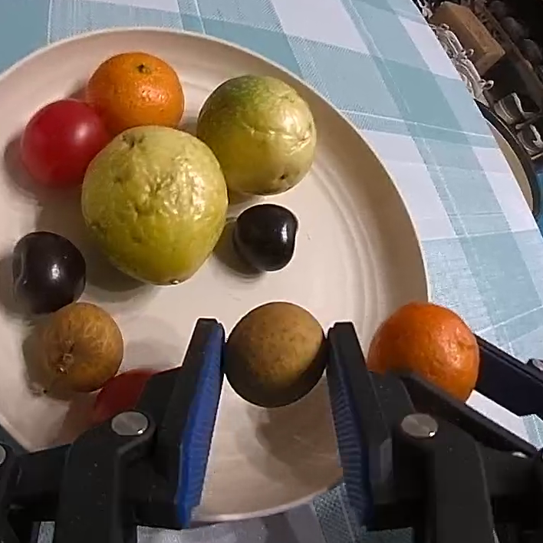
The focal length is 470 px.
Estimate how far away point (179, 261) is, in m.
0.138
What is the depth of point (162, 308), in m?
0.163
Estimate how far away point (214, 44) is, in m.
0.210
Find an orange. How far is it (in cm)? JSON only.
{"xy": [426, 339], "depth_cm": 14.0}
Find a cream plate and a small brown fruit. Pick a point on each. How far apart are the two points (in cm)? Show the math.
Cream plate: pixel (357, 262), depth ≈ 21.7 cm
Small brown fruit: pixel (277, 346), depth ≈ 11.4 cm
Gap in the image plane ≈ 3.9 cm
Depth gap = 21.7 − 11.4 = 10.3 cm
Total distance = √(gap in the image plane² + depth gap²) = √(3.9² + 10.3²) = 11.0 cm
